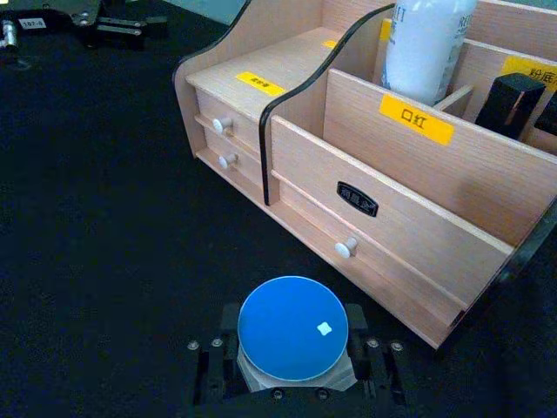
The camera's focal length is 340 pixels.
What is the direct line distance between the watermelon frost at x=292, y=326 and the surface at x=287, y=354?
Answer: ~0.5 inches
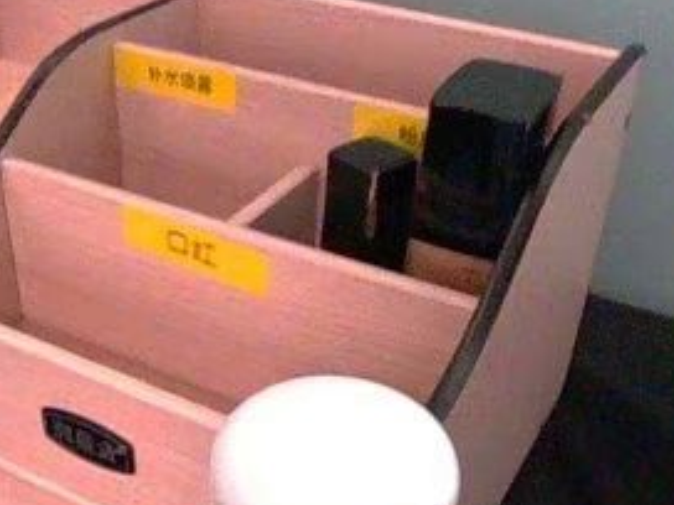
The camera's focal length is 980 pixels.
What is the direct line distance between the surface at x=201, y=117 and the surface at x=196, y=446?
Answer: ~5.6 inches
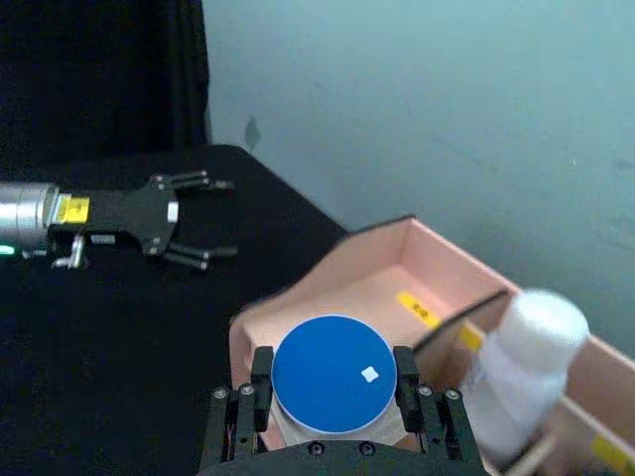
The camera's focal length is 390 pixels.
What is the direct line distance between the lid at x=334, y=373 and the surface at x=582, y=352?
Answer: ~8.1 inches
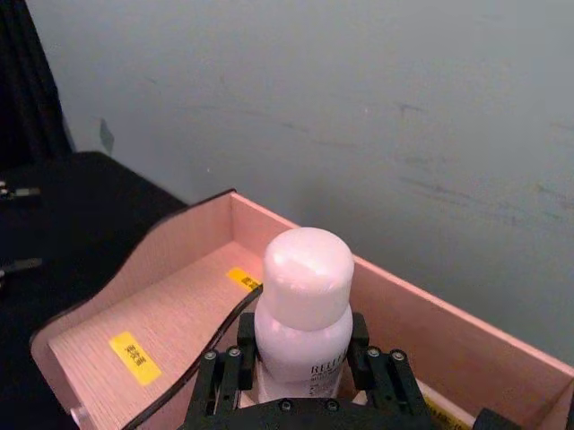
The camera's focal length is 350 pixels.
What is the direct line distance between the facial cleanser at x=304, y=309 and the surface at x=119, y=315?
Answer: ~8.0 inches
